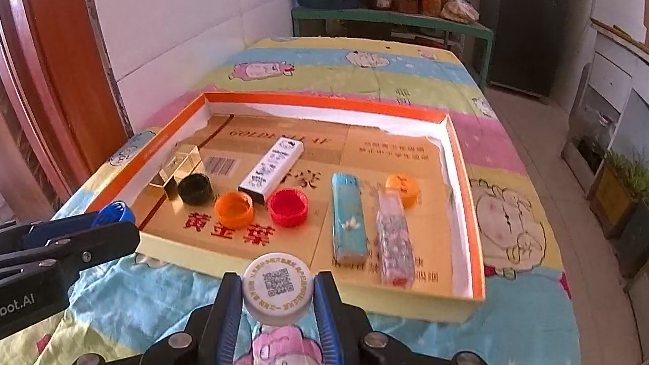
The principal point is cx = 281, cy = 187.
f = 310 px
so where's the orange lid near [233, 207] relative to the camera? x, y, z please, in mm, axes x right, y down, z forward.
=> [-39, 5, 254]
